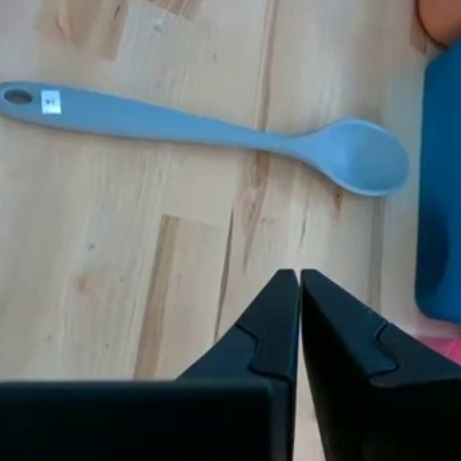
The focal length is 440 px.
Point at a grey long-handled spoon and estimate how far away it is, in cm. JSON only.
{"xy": [357, 154], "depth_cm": 32.3}
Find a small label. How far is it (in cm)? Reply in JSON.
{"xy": [51, 107], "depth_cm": 21.6}
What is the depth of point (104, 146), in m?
0.240
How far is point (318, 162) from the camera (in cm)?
29.7
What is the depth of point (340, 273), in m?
0.313
